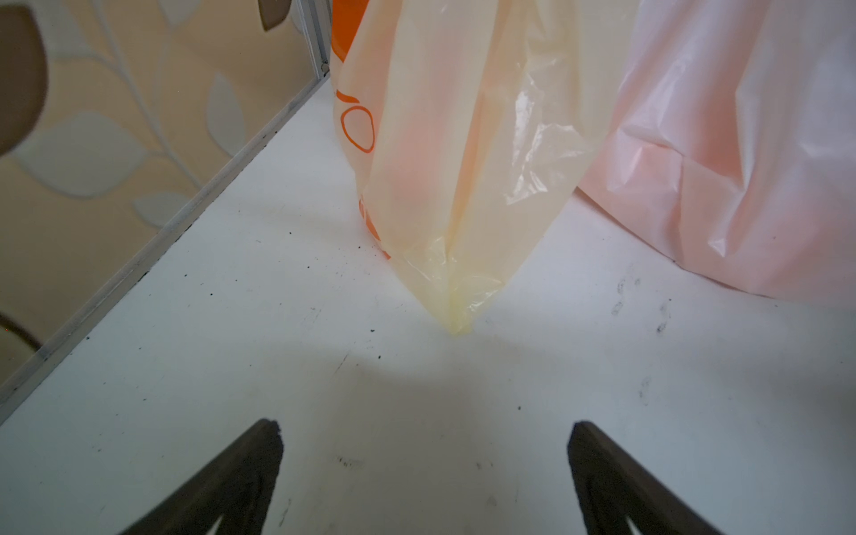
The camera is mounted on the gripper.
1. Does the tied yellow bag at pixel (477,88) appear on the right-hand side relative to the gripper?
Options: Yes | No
Yes
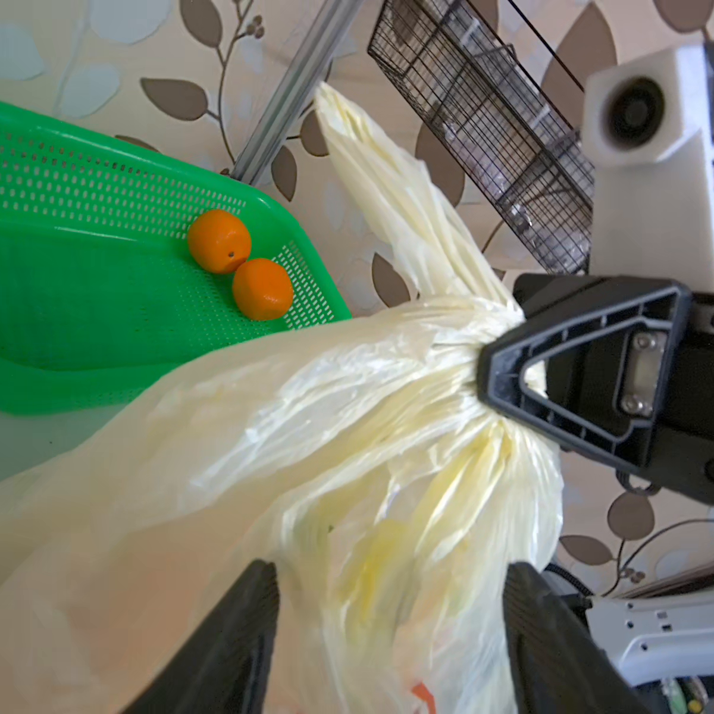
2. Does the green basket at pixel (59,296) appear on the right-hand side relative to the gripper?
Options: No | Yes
No
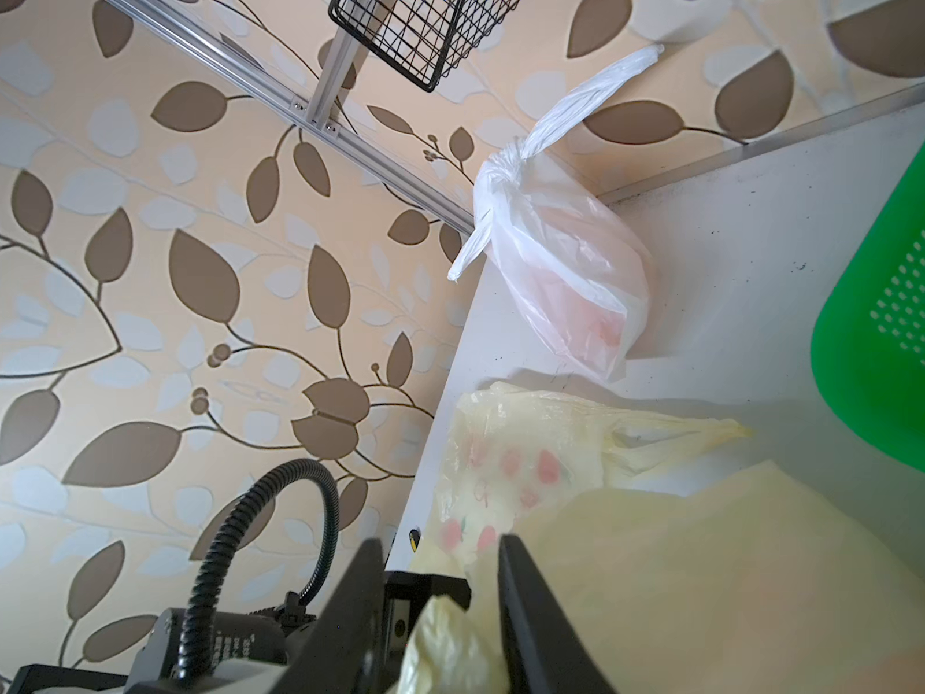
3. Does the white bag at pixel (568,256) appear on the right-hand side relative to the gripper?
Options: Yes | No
Yes
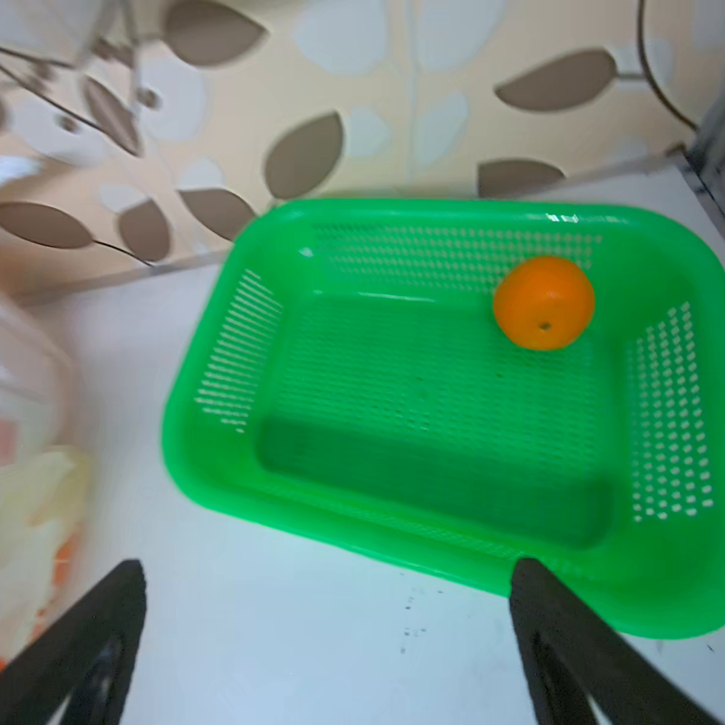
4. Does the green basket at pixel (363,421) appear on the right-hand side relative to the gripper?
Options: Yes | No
Yes
